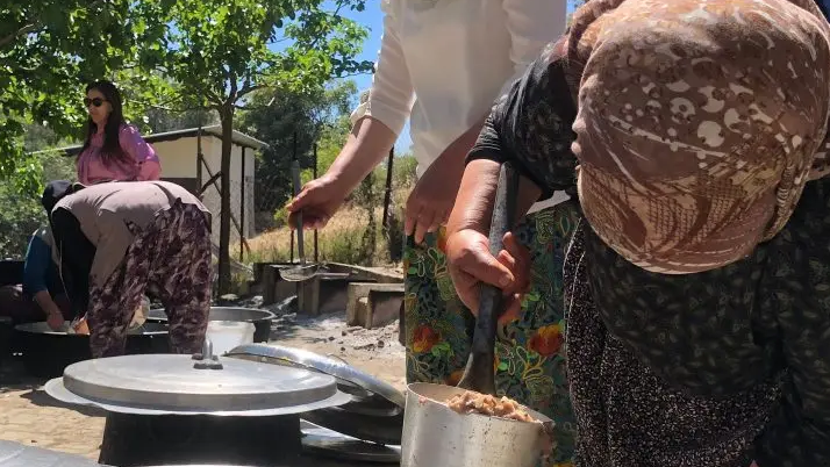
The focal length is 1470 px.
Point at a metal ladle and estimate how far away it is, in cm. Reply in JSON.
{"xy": [473, 435], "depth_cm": 192.1}
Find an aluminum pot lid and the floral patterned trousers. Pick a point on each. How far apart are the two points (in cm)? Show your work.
Aluminum pot lid: pixel (198, 385), depth ≈ 250.6 cm
Floral patterned trousers: pixel (512, 354), depth ≈ 246.7 cm
Difference in the image plane ≈ 53.5 cm
Depth difference = 250.6 - 246.7 = 3.9 cm
Distance = √(difference in the image plane² + depth difference²) = √(53.5² + 3.9²) = 53.6 cm
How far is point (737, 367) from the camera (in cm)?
174.2
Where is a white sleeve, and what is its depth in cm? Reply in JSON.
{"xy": [391, 76], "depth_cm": 260.3}
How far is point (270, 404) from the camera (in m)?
2.519
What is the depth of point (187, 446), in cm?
249.0
